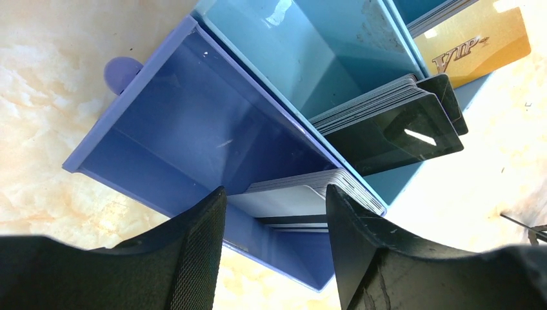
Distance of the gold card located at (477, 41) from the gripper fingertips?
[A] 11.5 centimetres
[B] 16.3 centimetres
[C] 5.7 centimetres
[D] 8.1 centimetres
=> [B] 16.3 centimetres
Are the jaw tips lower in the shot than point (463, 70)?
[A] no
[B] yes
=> [B] yes
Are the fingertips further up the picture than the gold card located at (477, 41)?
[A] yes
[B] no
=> [B] no
